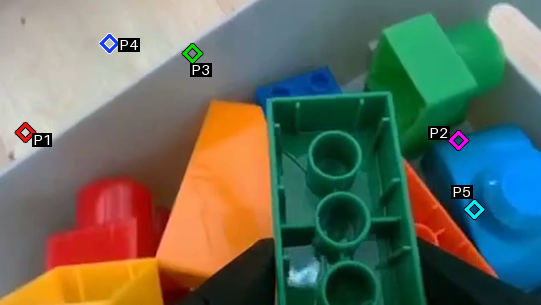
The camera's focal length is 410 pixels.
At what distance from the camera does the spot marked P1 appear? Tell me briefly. Around 0.230 meters.
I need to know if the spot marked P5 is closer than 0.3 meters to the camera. yes
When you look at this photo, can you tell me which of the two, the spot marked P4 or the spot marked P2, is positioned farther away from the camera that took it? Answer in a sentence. The spot marked P4 sits farther back.
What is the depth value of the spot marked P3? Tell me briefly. Roughly 0.131 meters.
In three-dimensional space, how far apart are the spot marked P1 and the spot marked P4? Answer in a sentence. It's about 0.066 meters.
